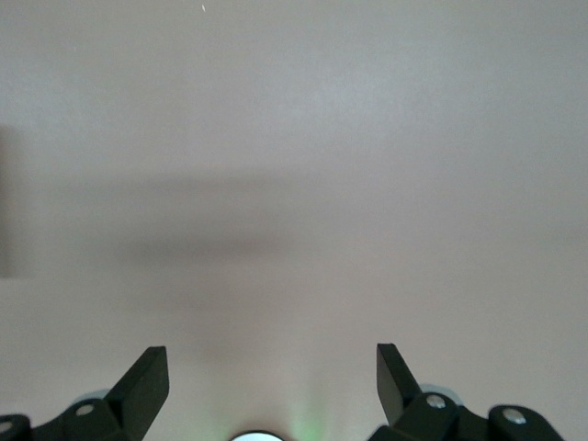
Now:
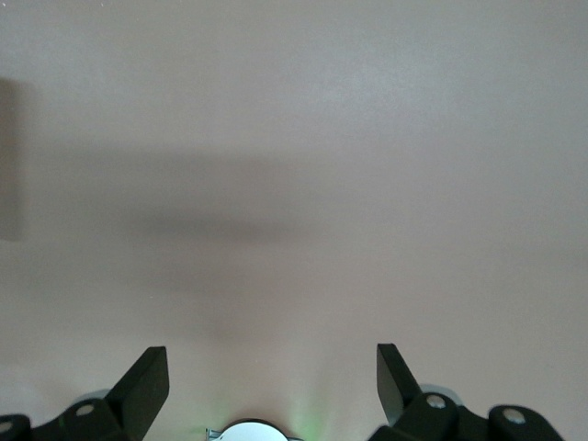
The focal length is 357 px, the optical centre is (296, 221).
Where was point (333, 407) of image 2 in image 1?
[331, 410]
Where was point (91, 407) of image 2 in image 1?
on the gripper
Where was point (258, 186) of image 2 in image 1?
[237, 203]
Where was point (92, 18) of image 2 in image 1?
[66, 62]
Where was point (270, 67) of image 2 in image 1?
[237, 92]
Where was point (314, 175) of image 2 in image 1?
[288, 188]
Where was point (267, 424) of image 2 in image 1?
[268, 434]
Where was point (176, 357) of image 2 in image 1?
[174, 377]
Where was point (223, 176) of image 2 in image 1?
[203, 197]
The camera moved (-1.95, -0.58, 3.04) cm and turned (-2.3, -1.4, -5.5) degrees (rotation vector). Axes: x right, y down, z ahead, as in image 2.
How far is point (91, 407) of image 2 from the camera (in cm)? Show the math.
Same point in image 1: it moves with the camera, so can't triangulate
Estimated depth ≈ 10.4 cm
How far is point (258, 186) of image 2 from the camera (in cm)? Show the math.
Same point in image 1: (237, 203)
Lens distortion: small
Corrected for the turn = (237, 203) rotated by (2.3, 1.4, 5.5) degrees = (248, 184)
Shift in x = 248 - 258 = -10 px
Pixels from centre = 248 - 296 = -48 px
Depth = (focal length × move right - pixels from centre × move ahead) / shift = (357 × (-1.95) - (-48) × 3.04) / (-10) = (-696.15 - (-145.92)) / (-10) = -550.23 / (-10) = 55.0 cm
